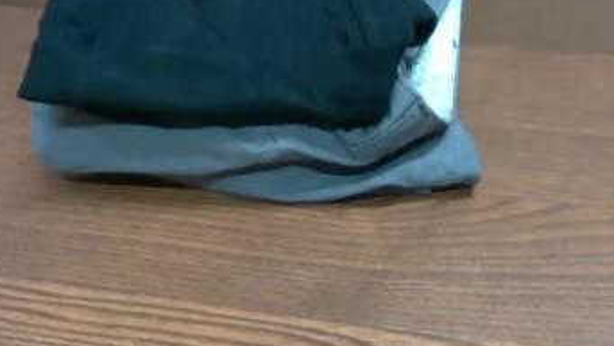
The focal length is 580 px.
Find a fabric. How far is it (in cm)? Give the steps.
Position in the image: (204, 31)
Edge pixels: (40, 31), (430, 31)
Span in pixels = 430 - 40 = 390 px
Actual span: about 21.7 cm
Distance from the camera = focal length * actual span / span in pixels = 580 * 21.7 / 390 = 32.3 cm
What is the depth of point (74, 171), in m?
0.35
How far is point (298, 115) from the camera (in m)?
0.31
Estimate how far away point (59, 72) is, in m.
0.31
